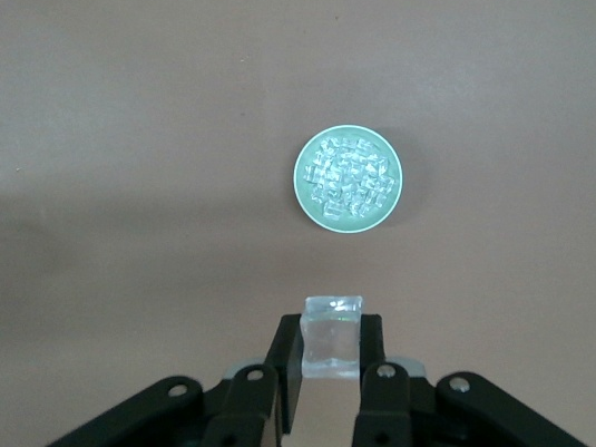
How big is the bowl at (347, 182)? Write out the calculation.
Physical size ≈ 13.7 cm
Edge pixels: (293, 179), (402, 179)
Apparent size = 402 - 293 = 109 px
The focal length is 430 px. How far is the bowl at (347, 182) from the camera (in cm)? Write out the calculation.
Depth = focal length * physical size / apparent size = 430 * 13.7 / 109 = 54.0 cm
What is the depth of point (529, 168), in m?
0.582
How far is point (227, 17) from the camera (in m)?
0.563
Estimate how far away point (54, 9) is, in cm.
56.5
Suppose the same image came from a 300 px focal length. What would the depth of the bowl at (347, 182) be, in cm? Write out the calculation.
Depth = focal length * physical size / apparent size = 300 * 13.7 / 109 = 37.7 cm
